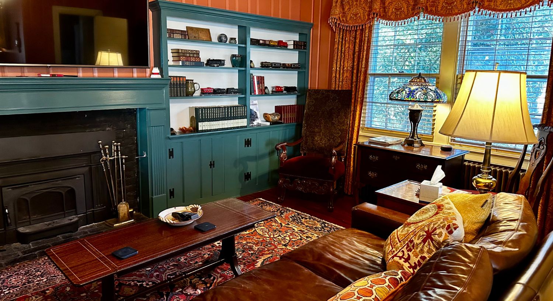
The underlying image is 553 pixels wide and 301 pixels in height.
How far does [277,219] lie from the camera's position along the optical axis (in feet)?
13.1

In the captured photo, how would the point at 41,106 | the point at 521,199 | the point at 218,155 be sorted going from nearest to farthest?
the point at 521,199
the point at 41,106
the point at 218,155

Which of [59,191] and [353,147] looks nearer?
[59,191]

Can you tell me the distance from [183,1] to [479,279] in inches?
150

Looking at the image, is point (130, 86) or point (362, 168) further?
point (362, 168)

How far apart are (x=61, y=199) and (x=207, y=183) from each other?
144cm

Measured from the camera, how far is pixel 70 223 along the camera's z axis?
3.50 metres

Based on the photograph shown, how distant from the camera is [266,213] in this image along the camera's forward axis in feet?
9.25

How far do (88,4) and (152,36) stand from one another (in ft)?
2.28

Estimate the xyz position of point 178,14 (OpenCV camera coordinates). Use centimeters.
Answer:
(-95, -132, 388)

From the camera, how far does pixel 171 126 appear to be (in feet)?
14.0

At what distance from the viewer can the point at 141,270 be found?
2934 mm

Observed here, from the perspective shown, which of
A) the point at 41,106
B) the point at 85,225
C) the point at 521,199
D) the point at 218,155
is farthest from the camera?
the point at 218,155

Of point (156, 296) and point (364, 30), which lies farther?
point (364, 30)

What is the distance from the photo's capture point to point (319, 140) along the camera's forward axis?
4750 mm

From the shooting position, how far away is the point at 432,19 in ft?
13.4

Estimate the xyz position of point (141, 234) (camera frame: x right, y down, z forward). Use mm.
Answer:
(-818, 512, 2422)

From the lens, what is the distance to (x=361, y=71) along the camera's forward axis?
4.66m

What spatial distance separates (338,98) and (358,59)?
0.52 metres

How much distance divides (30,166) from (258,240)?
200 cm

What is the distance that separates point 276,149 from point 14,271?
267 centimetres

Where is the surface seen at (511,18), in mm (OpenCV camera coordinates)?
(2150, -1204, 3656)

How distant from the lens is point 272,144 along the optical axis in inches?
197
